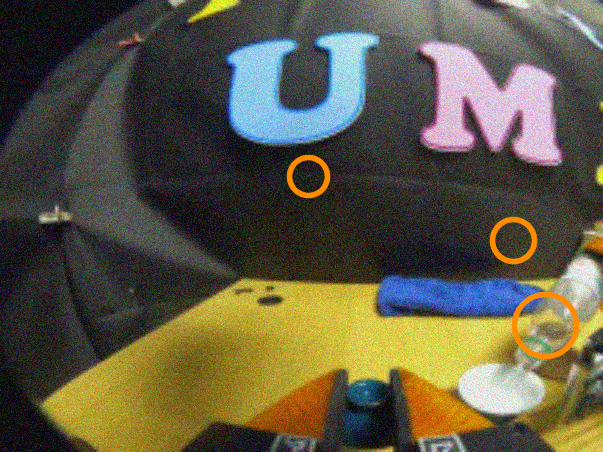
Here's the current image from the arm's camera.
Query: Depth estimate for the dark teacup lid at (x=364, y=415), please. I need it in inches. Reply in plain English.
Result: The distance between the lens and the dark teacup lid at (x=364, y=415) is 3.6 inches.
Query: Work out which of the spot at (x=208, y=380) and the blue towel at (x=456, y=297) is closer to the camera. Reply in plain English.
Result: When the spot at (x=208, y=380) and the blue towel at (x=456, y=297) are compared by distance to the camera, the closer is the spot at (x=208, y=380).
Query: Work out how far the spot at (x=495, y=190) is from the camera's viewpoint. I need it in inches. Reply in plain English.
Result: The spot at (x=495, y=190) lies at roughly 16.6 inches from the camera.
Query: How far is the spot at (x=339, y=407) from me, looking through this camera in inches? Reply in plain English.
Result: The distance between the lens and the spot at (x=339, y=407) is 3.5 inches.
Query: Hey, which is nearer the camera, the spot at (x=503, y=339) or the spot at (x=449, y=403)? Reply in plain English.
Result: Of the spot at (x=449, y=403) and the spot at (x=503, y=339), the one nearer the lens is the spot at (x=449, y=403).
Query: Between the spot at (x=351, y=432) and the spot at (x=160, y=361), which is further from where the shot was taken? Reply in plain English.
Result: Comparing the spot at (x=351, y=432) and the spot at (x=160, y=361), the more distant object is the spot at (x=160, y=361).
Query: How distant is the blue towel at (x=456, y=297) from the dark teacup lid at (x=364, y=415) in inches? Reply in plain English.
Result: The blue towel at (x=456, y=297) lies at a distance from the dark teacup lid at (x=364, y=415) of about 17.3 inches.
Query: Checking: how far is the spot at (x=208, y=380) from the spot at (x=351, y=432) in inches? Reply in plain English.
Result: From the spot at (x=208, y=380) to the spot at (x=351, y=432) it is 8.9 inches.
